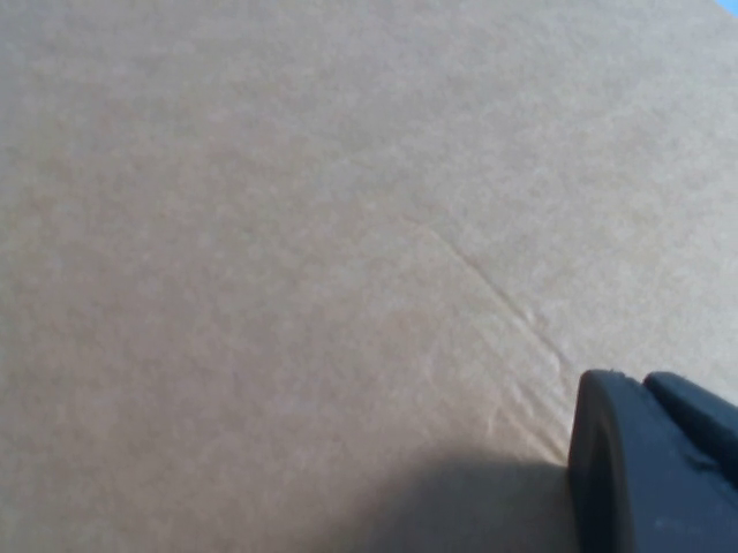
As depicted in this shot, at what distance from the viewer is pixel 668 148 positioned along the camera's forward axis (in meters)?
0.178

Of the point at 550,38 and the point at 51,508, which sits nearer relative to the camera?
the point at 51,508

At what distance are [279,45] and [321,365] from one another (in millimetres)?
82

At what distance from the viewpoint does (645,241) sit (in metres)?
0.156

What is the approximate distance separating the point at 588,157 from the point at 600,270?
1.34 inches

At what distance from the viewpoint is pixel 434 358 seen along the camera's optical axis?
0.124 m

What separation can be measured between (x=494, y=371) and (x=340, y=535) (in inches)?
1.61

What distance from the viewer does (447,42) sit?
179 mm

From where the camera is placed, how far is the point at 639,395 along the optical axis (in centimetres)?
10.8

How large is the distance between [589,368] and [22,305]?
9.8 centimetres

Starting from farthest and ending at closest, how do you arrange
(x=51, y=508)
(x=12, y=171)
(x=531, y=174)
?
(x=531, y=174) → (x=12, y=171) → (x=51, y=508)

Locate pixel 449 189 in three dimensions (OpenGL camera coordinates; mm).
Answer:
(17, 20, -149)

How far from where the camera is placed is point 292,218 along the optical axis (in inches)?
5.28

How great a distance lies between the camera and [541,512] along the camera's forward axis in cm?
11.3

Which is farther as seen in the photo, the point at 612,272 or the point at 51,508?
the point at 612,272

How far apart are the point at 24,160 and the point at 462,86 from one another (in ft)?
0.322

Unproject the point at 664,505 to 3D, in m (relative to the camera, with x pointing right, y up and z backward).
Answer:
(0.033, -0.025, -0.080)

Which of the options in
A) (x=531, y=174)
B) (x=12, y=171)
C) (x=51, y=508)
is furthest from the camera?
(x=531, y=174)

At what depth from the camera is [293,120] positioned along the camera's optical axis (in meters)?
0.149

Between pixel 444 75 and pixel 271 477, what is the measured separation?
0.109 m

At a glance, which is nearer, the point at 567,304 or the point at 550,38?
the point at 567,304

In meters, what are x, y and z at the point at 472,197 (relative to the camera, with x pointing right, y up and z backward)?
(0.021, 0.018, -0.150)

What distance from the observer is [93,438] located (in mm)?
101
